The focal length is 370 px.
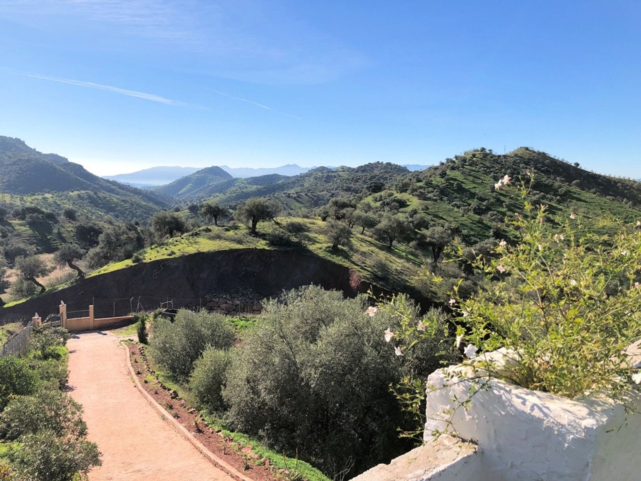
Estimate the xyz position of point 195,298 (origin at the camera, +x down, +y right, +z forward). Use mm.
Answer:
(5308, -11360, 33406)

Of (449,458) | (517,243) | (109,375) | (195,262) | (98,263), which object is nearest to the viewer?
(449,458)

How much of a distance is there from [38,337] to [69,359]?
6.38 ft

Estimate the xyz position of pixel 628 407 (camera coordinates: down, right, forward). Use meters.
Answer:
(0.99, 1.82, 2.16)

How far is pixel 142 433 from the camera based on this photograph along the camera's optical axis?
35.7 ft

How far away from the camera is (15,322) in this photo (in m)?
30.1

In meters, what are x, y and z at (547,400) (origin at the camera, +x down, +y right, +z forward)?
(1.01, 1.42, 2.30)

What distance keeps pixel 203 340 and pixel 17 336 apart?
8.64 meters

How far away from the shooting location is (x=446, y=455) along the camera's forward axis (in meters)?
2.49

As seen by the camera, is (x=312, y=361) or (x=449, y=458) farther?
(x=312, y=361)

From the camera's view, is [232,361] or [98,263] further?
[98,263]

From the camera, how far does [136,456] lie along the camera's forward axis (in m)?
9.65

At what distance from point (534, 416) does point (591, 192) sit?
9190cm

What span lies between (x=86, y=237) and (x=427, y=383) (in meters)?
75.3

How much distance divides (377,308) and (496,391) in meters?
1.69

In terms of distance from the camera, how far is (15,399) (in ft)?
31.1

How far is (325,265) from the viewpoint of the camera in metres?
36.8

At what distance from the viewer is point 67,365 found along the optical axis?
661 inches

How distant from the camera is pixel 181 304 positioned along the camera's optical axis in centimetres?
3294

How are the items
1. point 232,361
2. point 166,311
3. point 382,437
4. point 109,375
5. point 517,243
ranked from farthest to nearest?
point 166,311, point 109,375, point 232,361, point 382,437, point 517,243

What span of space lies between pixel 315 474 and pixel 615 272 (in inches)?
310

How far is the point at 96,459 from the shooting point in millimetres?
7070

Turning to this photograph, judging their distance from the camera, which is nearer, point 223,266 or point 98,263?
point 223,266
